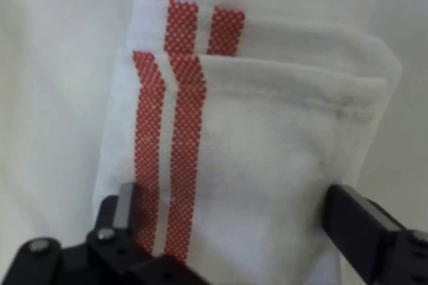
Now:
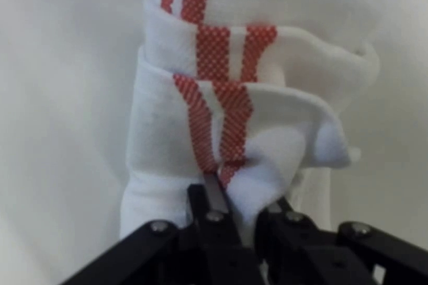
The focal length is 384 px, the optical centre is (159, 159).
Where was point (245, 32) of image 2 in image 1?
moved
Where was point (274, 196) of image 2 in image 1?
moved
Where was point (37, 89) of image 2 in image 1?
[110, 65]
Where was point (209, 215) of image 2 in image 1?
on the gripper
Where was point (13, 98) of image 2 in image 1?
[85, 74]
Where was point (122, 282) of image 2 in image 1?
on the gripper
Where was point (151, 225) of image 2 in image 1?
on the gripper
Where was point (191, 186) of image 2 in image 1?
moved
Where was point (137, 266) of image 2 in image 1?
on the gripper
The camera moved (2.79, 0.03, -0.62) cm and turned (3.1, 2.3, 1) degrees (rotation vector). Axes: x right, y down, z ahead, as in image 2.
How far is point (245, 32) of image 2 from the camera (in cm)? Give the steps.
Same point in image 1: it moved, so can't triangulate
Depth by eye ≈ 12.6 cm
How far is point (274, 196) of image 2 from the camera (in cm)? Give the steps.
Same point in image 1: it moved, so can't triangulate
Depth by eye ≈ 13.7 cm
